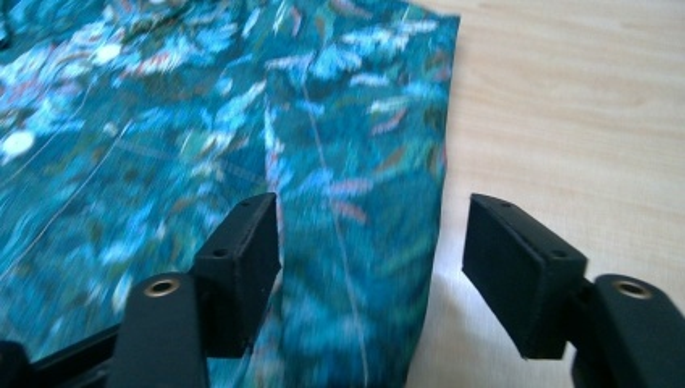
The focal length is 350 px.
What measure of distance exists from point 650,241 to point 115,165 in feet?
0.69

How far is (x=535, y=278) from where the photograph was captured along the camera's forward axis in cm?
6.8

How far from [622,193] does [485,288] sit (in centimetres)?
9.0

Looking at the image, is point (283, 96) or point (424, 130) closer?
point (424, 130)

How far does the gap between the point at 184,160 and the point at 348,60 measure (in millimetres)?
88

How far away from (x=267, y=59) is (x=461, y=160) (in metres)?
0.11

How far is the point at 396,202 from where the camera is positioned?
0.400 feet

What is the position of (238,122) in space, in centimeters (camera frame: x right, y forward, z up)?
(-4.7, 16.0, 3.3)

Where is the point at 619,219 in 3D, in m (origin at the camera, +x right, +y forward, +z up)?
(0.103, 0.128, -0.009)

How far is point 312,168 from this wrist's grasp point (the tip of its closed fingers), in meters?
0.04

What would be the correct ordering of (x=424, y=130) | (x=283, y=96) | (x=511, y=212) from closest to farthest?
(x=511, y=212), (x=424, y=130), (x=283, y=96)

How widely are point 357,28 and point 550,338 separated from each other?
6.35 inches

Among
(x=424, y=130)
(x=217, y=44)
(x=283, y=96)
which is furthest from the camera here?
(x=217, y=44)

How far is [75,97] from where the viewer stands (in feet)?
0.58

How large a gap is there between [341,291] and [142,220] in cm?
8.4

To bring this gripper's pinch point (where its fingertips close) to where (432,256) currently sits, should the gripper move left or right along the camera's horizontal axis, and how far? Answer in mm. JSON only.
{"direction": "right", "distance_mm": 20}

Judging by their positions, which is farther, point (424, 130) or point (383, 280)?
point (424, 130)

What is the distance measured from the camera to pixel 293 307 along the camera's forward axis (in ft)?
0.35

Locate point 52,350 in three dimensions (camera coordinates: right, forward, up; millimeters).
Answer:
(-92, 111, -49)

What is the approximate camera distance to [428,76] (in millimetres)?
156

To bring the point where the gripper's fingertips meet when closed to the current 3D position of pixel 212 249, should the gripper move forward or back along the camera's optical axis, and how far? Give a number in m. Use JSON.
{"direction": "back", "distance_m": 0.042}

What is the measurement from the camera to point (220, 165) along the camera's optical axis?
0.14m

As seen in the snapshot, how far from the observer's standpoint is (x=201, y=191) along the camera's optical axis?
0.450 feet

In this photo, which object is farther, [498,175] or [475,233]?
[498,175]

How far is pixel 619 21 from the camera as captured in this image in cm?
19.2

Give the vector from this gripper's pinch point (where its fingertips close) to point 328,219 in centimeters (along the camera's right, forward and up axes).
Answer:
(-1.3, 0.9, 0.0)

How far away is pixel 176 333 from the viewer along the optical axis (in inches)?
2.07
